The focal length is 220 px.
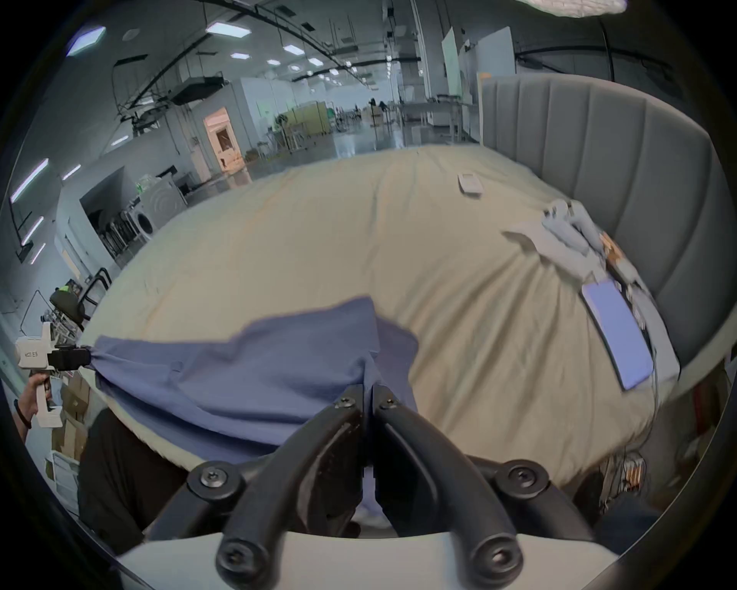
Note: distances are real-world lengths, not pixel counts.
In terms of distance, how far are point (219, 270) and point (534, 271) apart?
561 millimetres

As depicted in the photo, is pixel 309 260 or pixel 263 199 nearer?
pixel 309 260

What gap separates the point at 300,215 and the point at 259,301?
26.2 cm

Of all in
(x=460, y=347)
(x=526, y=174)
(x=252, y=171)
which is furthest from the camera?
(x=252, y=171)

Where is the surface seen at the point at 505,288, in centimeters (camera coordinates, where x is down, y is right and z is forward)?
(-0.9, 17.4, 24.3)

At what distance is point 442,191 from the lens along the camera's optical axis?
0.448 m

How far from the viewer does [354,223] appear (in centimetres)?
40.2

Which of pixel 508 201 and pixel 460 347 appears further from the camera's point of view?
pixel 508 201

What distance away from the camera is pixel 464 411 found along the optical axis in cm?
16.3

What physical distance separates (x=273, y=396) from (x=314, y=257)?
9.14 inches

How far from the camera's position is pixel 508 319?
21.4 cm

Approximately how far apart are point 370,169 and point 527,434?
2.468 feet

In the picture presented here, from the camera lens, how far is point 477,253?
0.965ft

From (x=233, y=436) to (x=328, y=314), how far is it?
16.2cm

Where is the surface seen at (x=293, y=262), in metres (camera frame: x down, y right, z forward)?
(-0.056, -0.127, 0.350)

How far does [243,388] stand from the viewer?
182mm

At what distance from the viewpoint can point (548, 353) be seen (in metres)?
0.176

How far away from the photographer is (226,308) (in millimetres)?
302

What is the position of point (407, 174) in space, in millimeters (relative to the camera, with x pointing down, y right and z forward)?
(-345, 111, 557)

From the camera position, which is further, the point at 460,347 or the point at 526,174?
the point at 526,174

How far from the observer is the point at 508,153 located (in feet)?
1.936

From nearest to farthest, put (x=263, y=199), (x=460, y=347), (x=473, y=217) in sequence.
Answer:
(x=460, y=347) < (x=473, y=217) < (x=263, y=199)

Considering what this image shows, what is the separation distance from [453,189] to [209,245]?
2.111ft
